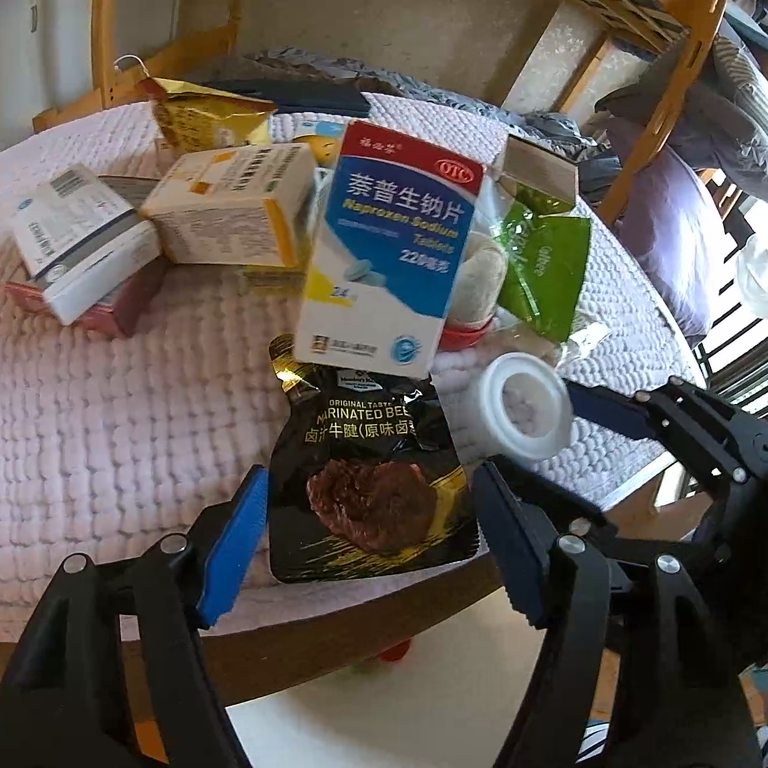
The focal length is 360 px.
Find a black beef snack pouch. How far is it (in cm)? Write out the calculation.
Location: (373, 473)
Edges: (271, 459), (454, 450)
Apparent size = √((454 - 271)² + (459 - 450)²) = 183 px
Real size ≈ 6.2 cm
Depth = focal length × real size / apparent size = 360 × 6.2 / 183 = 12.2 cm
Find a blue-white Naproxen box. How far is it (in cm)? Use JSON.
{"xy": [390, 249], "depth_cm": 9.8}
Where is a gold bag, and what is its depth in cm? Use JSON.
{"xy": [201, 119], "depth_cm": 10.5}
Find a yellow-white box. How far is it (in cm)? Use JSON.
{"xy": [231, 208], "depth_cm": 10.4}
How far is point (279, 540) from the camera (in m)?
0.10
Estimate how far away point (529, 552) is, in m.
0.07
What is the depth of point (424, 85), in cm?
139.3
